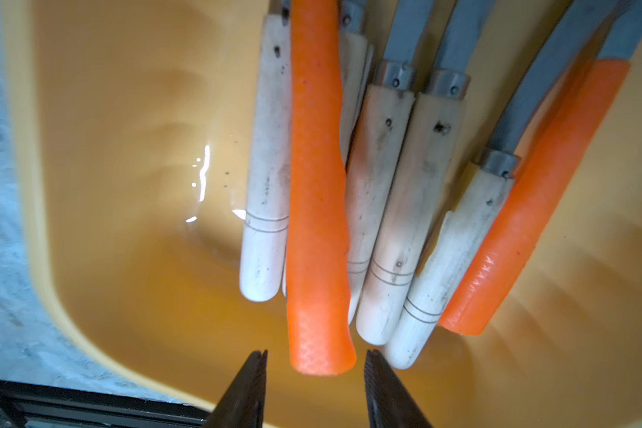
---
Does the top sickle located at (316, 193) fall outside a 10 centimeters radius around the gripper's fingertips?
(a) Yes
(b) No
b

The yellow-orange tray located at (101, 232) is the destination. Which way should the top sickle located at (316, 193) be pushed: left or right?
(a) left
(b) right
a

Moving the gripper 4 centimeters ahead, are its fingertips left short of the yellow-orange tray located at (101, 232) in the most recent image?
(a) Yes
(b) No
b

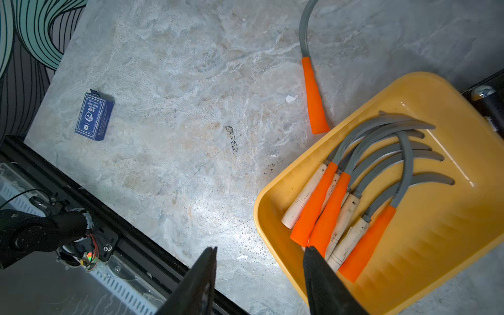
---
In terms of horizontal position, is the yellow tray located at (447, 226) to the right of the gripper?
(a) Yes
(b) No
a

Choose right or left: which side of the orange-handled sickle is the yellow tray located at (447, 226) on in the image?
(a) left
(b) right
b

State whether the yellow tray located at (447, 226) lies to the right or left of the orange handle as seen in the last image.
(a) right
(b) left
a

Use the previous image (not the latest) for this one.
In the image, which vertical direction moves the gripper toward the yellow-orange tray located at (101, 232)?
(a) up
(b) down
a

